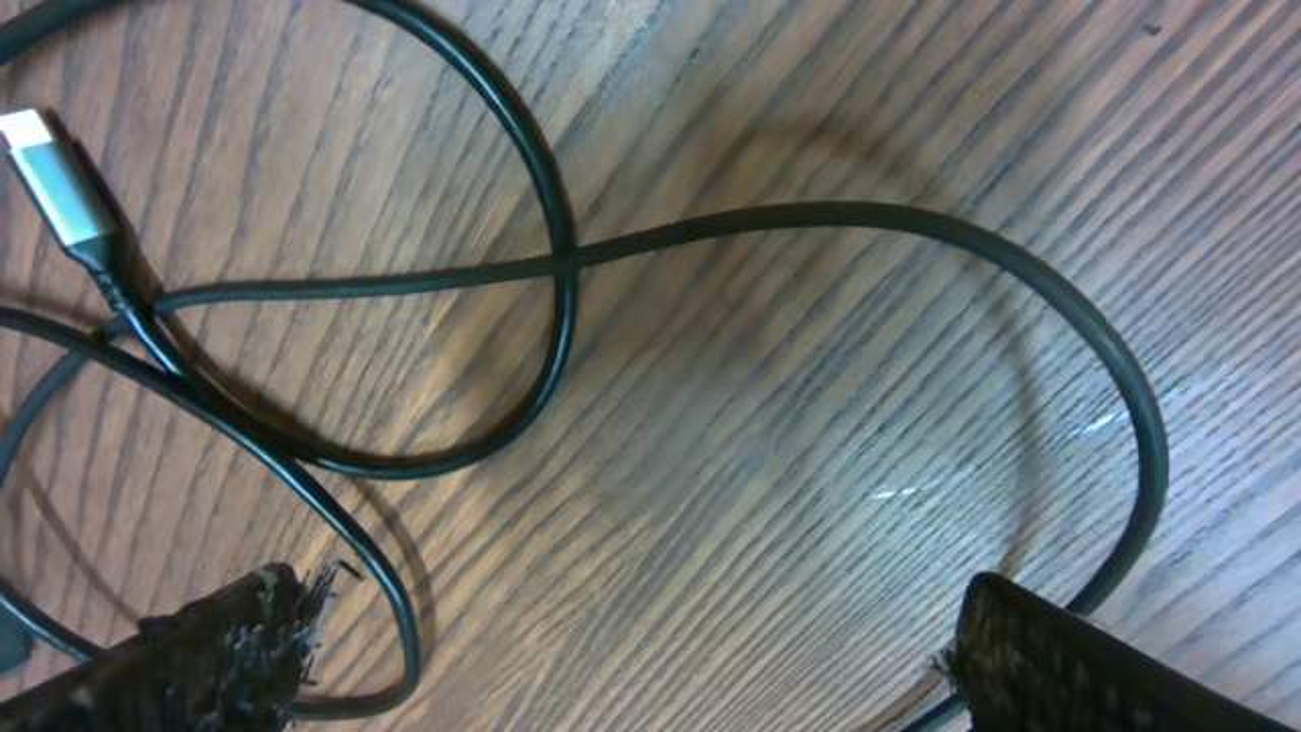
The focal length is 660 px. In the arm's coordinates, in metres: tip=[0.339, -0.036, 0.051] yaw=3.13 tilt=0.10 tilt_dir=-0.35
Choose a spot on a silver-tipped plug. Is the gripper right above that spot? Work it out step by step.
Silver-tipped plug: at (51, 173)
Going straight down, the gripper lands at: (670, 415)
Error right in the picture ~ -0.132 m
Error up in the picture ~ 0.052 m
Picture right, in the arm's axes = (cos(yaw), sin(yaw)) = (cos(3.13), sin(3.13)) = (-1.000, 0.012)
Picture up, in the arm's axes = (-sin(yaw), cos(yaw)) = (-0.012, -1.000)
Move = error right * picture right + error up * picture up = -0.132 * (-1.000, 0.012) + 0.052 * (-0.012, -1.000) = (0.131, -0.054) m
Target = tip + move = (0.339, -0.036) + (0.131, -0.054) = (0.470, -0.090) m
Distance to move = sqrt(0.131**2 + (-0.054)**2) = 0.142 m
Lined up (within 0.02 m)? 0.142 >= 0.02, so no
